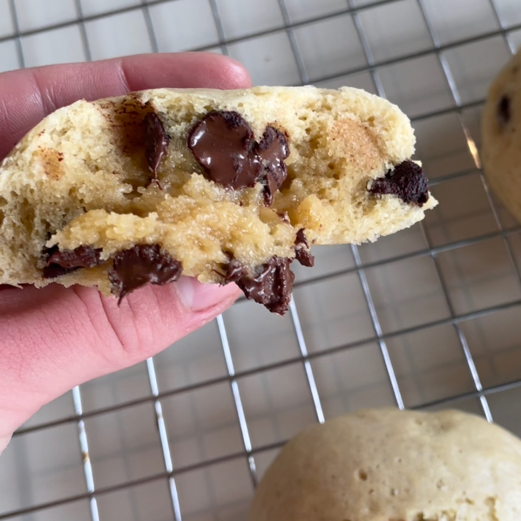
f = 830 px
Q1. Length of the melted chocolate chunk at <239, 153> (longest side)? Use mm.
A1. 23 millimetres

